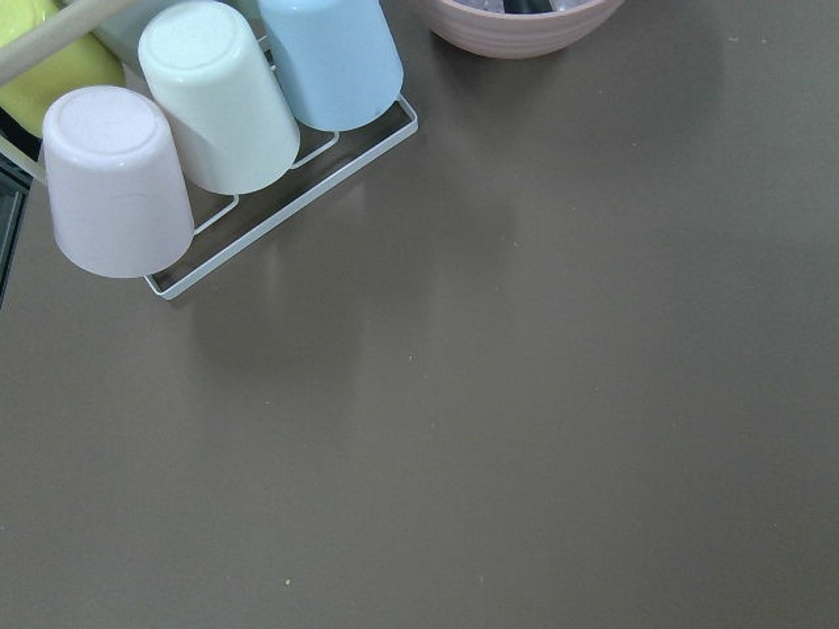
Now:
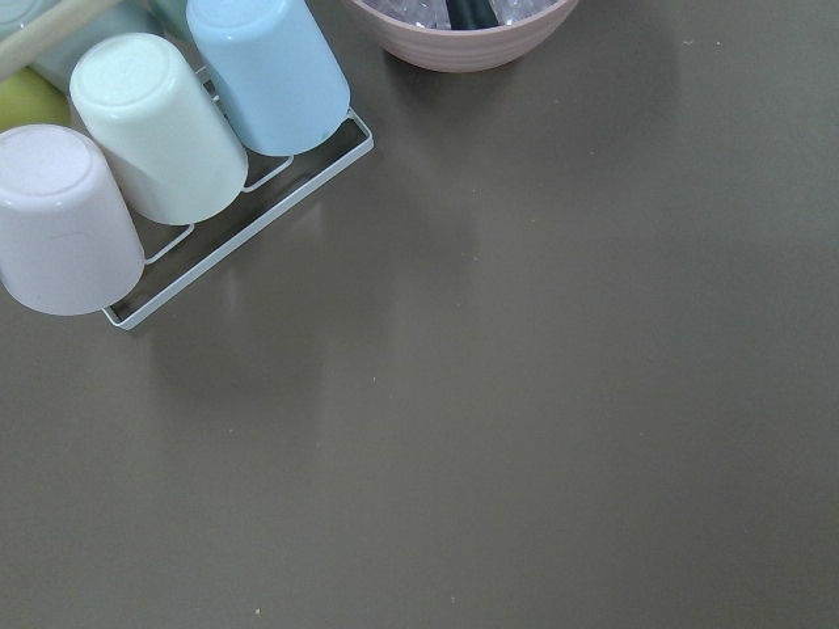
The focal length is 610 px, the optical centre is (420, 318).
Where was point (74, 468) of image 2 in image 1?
[111, 432]
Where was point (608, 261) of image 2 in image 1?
[647, 251]
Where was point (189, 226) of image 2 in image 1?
[235, 198]
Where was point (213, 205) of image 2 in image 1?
[263, 177]
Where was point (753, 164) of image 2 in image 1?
[794, 161]
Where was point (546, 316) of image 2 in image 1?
[583, 303]
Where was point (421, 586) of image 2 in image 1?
[450, 563]
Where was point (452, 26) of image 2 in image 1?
[505, 9]
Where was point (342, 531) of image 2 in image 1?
[374, 506]
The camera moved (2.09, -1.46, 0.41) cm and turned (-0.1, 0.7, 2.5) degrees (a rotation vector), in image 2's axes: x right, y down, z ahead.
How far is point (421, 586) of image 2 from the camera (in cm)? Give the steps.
Match in image 1: (450, 563)
Lens distortion: small
With the camera's turn undone = (450, 563) rotated by (0.1, -0.7, -2.5) degrees = (453, 560)
Disparity in x = 453 - 421 = 32 px
Pixels from centre = 453 - 420 = 33 px
Depth = (focal length * move right - pixels from centre * move ahead) / disparity = (610 * 2.09 - 33 * 0.41) / 32 = (1274.9 - 13.53) / 32 = 1261.37 / 32 = 39.4 cm
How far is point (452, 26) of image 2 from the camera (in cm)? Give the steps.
Match in image 1: (505, 9)
Lens distortion: small
With the camera's turn undone = (505, 9) rotated by (0.1, -0.7, -2.5) degrees = (484, 5)
Disparity in x = 484 - 452 = 32 px
Pixels from centre = 484 - 420 = 64 px
Depth = (focal length * move right - pixels from centre * move ahead) / disparity = (610 * 2.09 - 64 * 0.41) / 32 = (1274.9 - 26.24) / 32 = 1248.66 / 32 = 39.0 cm
